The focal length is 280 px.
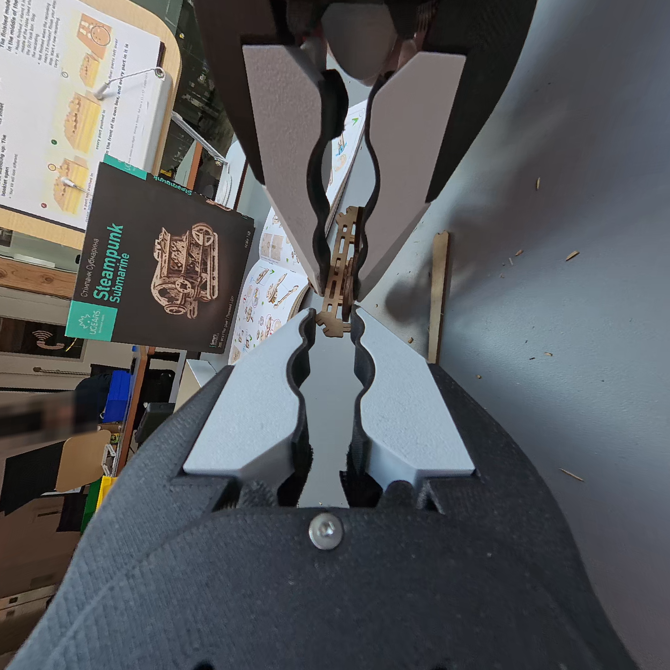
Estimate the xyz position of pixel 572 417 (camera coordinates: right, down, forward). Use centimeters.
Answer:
(8.5, 2.9, 10.1)

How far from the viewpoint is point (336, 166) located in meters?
0.250

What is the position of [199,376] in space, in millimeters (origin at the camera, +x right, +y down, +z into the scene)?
(-185, 57, 384)

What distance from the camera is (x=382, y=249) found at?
0.123 m

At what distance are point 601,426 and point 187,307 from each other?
1.302 ft

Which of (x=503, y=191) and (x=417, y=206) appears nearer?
(x=417, y=206)

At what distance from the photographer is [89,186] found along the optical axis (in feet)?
1.323

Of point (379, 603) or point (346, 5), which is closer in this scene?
point (379, 603)

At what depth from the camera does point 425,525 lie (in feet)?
0.166

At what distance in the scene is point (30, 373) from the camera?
138.19 inches

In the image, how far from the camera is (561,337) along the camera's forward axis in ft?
0.350

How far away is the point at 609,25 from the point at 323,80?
0.392 feet

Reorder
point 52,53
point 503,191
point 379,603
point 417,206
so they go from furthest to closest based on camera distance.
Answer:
1. point 52,53
2. point 503,191
3. point 417,206
4. point 379,603

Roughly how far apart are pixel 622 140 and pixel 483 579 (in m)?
0.148

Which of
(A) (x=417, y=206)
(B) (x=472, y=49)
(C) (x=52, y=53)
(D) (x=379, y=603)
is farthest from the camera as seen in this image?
(C) (x=52, y=53)

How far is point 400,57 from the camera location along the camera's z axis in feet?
0.308

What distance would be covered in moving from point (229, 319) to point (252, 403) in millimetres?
349

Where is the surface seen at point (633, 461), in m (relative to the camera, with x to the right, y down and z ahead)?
(0.093, 0.039, 0.087)

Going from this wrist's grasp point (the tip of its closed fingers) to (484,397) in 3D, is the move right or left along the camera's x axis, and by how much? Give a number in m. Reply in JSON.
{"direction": "right", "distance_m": 0.067}

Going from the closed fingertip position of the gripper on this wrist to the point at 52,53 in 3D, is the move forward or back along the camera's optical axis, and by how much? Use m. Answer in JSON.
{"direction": "forward", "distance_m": 0.213}

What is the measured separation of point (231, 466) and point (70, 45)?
605 millimetres

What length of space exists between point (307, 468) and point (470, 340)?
15.2cm

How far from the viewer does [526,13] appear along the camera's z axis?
0.235 ft

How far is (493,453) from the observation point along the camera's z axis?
0.067m

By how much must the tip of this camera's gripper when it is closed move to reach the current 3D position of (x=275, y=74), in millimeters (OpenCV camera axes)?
(-19, -69, -63)

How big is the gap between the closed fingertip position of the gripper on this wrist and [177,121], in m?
0.511

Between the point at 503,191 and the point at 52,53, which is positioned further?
the point at 52,53
